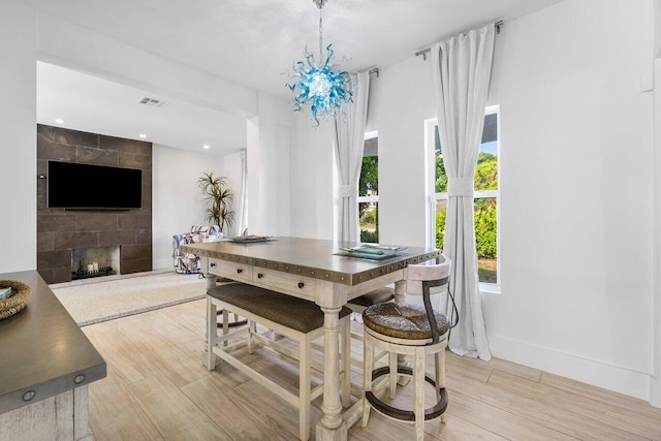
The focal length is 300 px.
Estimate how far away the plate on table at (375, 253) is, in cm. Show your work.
Endpoints: (341, 249), (401, 254)
Actual size ≈ 32.3 cm
Size in the image = √((401 - 341)² + (254 - 249)²) = 60 px
Depth = focal length · actual size / size in the image = 300 · 32.3 / 60 = 161.5 cm
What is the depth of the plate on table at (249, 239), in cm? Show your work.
Endpoints: (230, 240), (273, 240)
Actual size ≈ 34.8 cm
Size in the image = 273 - 230 = 43 px
Depth = focal length · actual size / size in the image = 300 · 34.8 / 43 = 242.8 cm
